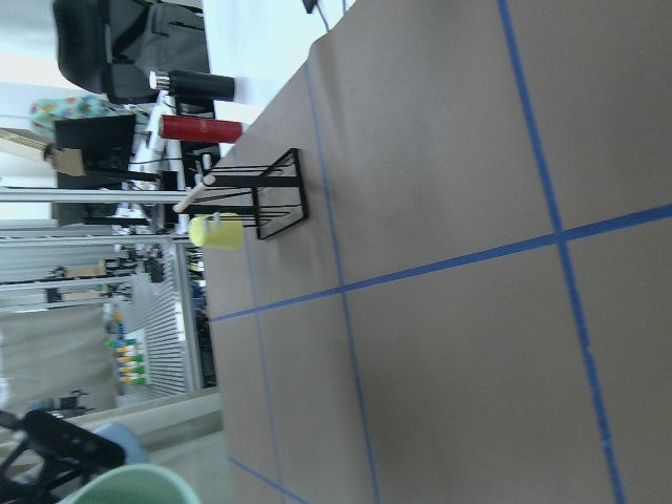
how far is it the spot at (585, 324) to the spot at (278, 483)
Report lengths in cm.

Just about 95 centimetres.

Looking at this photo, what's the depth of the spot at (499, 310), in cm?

I'd estimate 52 centimetres.

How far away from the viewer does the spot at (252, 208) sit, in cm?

I'd estimate 99 centimetres.

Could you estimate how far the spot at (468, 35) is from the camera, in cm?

Its depth is about 53 centimetres.

